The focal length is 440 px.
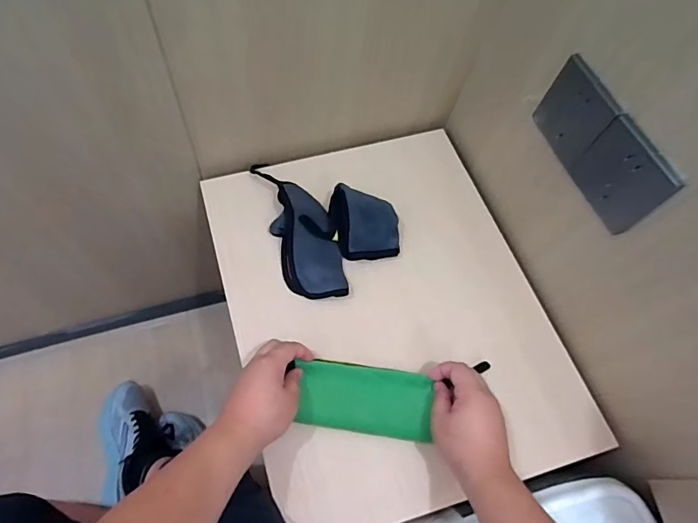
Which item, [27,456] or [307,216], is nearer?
[307,216]

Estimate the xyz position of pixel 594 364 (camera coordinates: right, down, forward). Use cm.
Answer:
(29.4, 12.5, 56.6)

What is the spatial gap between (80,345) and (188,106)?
0.725 m

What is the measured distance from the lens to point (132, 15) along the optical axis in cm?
41.3

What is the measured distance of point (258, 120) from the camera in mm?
576

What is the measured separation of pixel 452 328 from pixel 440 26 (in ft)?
1.254

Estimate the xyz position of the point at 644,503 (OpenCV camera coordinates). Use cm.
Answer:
(31.9, 26.4, 51.7)

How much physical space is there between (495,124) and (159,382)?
86.6 centimetres

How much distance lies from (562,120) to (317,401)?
0.408m

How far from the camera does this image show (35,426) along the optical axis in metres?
0.905

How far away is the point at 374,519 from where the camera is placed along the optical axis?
485 millimetres

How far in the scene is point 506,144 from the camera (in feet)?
2.002

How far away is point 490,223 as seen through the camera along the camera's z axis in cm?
66.2

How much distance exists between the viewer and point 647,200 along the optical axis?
44.0cm

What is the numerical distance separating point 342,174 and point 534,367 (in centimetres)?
37.0

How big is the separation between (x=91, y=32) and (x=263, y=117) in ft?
0.717

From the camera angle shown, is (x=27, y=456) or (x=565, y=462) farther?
(x=27, y=456)

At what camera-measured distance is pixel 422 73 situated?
2.068ft

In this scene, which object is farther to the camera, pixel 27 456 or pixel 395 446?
pixel 27 456

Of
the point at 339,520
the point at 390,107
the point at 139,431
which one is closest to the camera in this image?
the point at 339,520

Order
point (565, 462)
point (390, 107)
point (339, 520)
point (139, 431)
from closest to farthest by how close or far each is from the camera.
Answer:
1. point (339, 520)
2. point (565, 462)
3. point (390, 107)
4. point (139, 431)

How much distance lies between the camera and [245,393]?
427 millimetres

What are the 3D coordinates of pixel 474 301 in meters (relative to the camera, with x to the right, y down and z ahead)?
(0.164, 0.054, 0.608)
